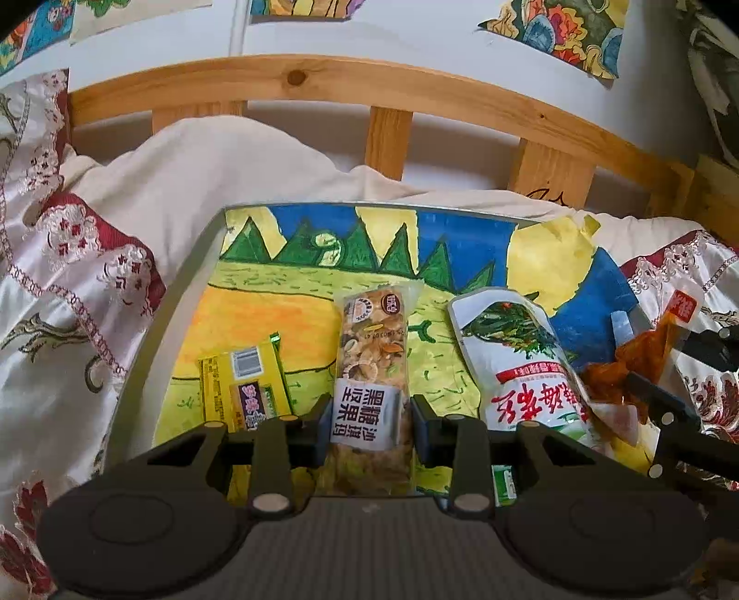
Quick sanity check: the yellow packet near (245,388) more than 40cm out from the camera? No
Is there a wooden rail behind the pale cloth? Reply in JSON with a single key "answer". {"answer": "yes"}
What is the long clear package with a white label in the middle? A packaged nutty snack
What distance separates the point at (455,86) from the camera? ~30.3cm
The white-green pickle pouch near (517,365) and the point at (357,388): which of them is farther from the lens? The white-green pickle pouch near (517,365)
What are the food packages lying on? A tray with a painted landscape
The grey tray near (185,286) or the wooden headboard near (416,97): which one is farther away from the camera? The wooden headboard
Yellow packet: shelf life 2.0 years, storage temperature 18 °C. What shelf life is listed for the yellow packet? The yellow packet's listed shelf life is 2.0 years.
